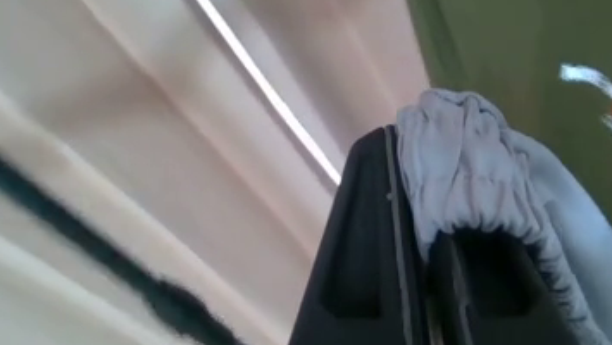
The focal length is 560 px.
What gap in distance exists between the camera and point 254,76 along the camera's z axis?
2.084 feet

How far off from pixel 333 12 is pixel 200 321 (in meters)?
0.373

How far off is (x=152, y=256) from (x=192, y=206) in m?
0.107

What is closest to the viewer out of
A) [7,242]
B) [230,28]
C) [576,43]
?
[576,43]

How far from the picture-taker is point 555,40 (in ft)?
1.294

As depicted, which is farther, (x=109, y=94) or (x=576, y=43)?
(x=109, y=94)

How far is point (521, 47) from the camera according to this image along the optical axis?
42.6cm

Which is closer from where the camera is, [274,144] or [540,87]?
[540,87]

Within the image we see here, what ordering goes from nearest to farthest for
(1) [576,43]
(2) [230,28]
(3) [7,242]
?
(1) [576,43]
(2) [230,28]
(3) [7,242]

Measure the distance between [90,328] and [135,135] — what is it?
42.3 cm

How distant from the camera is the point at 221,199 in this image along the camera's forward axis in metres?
0.821

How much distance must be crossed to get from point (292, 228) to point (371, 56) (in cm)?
33.1

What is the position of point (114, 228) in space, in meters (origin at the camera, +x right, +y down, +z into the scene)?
(-0.256, 0.076, 0.783)

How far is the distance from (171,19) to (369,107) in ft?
0.896

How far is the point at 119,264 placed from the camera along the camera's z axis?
1.361 feet

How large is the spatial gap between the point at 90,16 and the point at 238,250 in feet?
1.331

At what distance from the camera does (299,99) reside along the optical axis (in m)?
0.666

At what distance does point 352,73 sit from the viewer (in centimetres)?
69.3

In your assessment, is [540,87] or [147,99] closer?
[540,87]

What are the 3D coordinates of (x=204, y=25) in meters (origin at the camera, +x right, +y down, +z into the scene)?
(-0.103, -0.151, 0.584)

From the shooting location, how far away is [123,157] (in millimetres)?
705

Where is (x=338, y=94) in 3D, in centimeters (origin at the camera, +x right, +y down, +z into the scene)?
(4.1, -9.8, 70.0)

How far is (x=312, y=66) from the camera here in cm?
66.0
